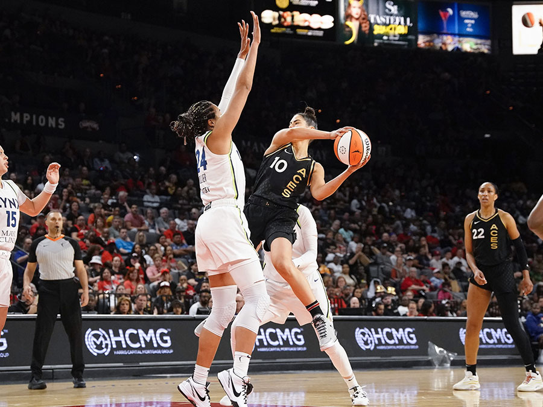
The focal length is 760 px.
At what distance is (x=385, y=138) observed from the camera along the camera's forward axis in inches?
1086

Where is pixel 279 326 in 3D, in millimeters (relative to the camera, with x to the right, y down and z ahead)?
(121, 1978, 12214)

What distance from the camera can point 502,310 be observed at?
8567 millimetres

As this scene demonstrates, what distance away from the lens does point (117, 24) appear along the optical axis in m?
24.3

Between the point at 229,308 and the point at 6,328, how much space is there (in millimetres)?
5391

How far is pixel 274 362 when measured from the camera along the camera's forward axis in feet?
39.1

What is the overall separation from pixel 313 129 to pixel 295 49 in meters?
23.1

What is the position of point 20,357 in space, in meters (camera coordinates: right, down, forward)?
(-3.28, 2.01, 9.80)

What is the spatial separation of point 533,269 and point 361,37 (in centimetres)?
930

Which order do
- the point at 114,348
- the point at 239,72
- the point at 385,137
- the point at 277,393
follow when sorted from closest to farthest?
1. the point at 239,72
2. the point at 277,393
3. the point at 114,348
4. the point at 385,137

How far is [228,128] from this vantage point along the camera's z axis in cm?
525

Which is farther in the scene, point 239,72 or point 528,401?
point 528,401

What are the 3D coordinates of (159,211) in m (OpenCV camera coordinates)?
(-2.69, 0.20, 18.19)

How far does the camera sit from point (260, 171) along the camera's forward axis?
6.51m

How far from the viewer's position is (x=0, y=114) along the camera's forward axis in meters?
18.8

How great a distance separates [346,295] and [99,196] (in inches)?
249

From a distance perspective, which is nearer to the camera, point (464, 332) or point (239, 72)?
point (239, 72)

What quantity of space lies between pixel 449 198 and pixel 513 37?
260 inches

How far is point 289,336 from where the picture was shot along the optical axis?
12.3m

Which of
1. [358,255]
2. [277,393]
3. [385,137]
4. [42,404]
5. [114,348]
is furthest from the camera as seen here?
[385,137]

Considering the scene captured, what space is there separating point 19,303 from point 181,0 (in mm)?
17172

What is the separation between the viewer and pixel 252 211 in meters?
6.28

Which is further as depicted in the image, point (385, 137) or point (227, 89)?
point (385, 137)
